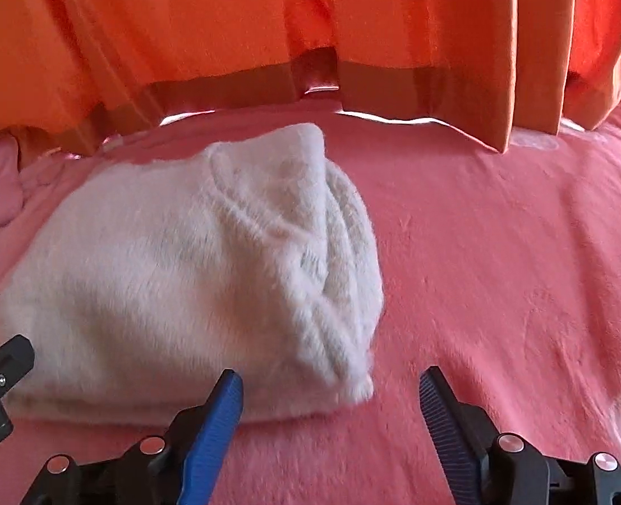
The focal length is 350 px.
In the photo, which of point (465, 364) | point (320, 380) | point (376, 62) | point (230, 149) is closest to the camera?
point (320, 380)

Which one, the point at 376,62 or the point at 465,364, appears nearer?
the point at 465,364

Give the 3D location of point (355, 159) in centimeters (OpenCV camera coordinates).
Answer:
(4.6, -9.7, 35.0)

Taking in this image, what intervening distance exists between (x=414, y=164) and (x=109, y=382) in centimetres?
31.9

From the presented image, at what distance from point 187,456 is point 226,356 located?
6.2cm

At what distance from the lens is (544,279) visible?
20.8 centimetres

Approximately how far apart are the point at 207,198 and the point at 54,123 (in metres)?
0.395

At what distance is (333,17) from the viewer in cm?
34.5

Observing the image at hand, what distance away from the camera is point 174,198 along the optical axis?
210mm

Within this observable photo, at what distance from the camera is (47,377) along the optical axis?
0.444 feet

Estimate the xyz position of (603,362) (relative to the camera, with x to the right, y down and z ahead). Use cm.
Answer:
(18.0, 6.2, 15.0)

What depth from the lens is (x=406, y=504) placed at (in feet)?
0.408

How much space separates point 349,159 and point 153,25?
0.293 m

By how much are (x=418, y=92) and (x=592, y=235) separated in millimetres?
271

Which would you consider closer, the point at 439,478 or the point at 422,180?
the point at 439,478

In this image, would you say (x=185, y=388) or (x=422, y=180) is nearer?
(x=185, y=388)

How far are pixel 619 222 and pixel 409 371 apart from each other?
0.895 ft

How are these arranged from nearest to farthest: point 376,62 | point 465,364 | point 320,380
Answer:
point 320,380 < point 465,364 < point 376,62

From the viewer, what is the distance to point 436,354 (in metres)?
0.181

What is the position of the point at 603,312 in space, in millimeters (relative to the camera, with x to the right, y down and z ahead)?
(203, 35, 176)

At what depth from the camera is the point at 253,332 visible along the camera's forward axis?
13.4 centimetres

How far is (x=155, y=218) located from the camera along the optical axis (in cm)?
19.4

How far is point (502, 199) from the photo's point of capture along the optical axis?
0.281 metres
